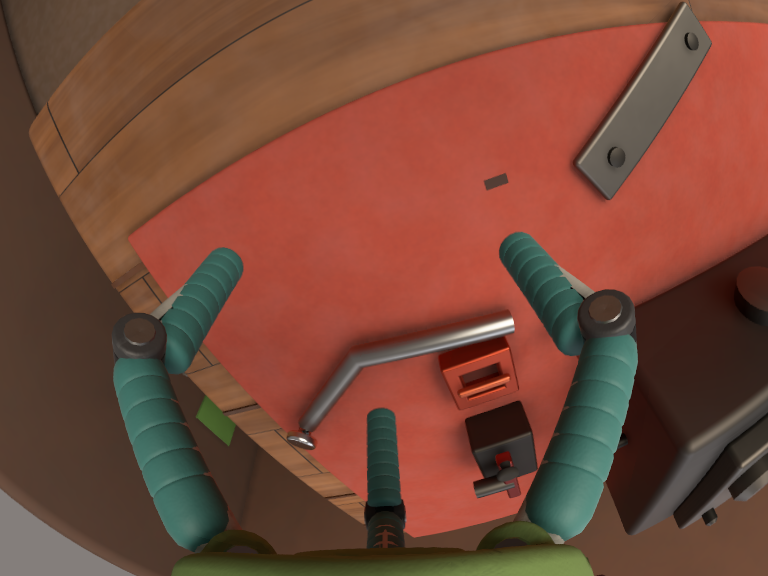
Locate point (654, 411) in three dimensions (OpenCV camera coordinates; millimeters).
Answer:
(219, 100, 208)

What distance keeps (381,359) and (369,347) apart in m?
0.015

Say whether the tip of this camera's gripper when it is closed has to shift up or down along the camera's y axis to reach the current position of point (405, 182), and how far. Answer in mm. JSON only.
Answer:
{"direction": "up", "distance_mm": 86}

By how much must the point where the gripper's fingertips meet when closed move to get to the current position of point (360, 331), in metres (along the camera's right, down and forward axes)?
(-0.017, 0.026, 0.173)

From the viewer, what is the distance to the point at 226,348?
31.1 centimetres

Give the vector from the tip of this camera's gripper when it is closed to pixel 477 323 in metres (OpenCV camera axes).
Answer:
(0.082, 0.017, 0.153)

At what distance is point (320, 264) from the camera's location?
10.49 inches

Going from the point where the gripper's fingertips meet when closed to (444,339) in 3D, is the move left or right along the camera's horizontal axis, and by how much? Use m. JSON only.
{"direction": "right", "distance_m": 0.054}

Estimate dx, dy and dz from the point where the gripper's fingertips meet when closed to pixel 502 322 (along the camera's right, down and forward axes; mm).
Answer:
(103, 16, 148)

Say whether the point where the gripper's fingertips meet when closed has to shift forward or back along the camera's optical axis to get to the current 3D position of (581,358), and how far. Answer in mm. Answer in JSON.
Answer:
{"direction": "back", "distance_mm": 63}

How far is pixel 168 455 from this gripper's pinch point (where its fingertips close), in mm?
89

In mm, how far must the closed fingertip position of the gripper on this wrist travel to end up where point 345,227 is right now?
137

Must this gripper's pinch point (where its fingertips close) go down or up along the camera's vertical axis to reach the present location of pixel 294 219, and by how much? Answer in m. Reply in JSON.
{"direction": "up", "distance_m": 0.063}

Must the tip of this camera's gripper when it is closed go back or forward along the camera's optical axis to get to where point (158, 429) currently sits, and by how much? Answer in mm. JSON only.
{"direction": "back", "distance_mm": 77}

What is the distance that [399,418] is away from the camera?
1.211ft

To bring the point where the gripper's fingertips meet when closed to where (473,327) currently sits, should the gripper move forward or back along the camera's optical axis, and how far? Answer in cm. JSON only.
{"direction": "forward", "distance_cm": 15.2}

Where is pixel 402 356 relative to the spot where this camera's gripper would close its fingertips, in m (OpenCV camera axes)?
(0.019, 0.045, 0.160)

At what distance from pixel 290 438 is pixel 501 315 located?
0.244 meters

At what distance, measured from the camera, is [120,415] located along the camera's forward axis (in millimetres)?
886

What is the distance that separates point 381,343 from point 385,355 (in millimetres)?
11
